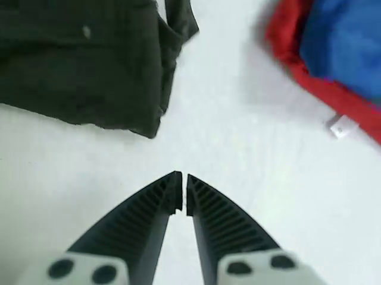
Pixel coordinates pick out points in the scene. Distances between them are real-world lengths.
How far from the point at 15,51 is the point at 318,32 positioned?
0.608 ft

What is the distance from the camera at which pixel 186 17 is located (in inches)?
6.93

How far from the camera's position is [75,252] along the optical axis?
0.079m

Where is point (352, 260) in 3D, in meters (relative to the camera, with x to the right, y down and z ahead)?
(0.128, 0.097, 0.220)

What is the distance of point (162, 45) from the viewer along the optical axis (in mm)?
176

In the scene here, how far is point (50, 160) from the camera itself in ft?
0.630

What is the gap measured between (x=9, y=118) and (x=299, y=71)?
0.650ft

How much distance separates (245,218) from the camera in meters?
0.097

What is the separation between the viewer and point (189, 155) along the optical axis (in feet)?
0.652

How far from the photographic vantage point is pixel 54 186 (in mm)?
194

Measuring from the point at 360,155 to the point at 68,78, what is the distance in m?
0.217

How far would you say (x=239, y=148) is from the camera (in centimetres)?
20.0

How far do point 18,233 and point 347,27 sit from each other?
10.03 inches

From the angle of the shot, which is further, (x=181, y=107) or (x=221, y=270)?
(x=181, y=107)

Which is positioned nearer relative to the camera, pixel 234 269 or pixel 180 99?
pixel 234 269

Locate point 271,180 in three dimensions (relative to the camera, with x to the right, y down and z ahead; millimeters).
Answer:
(57, 29, 205)

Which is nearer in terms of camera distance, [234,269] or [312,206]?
[234,269]
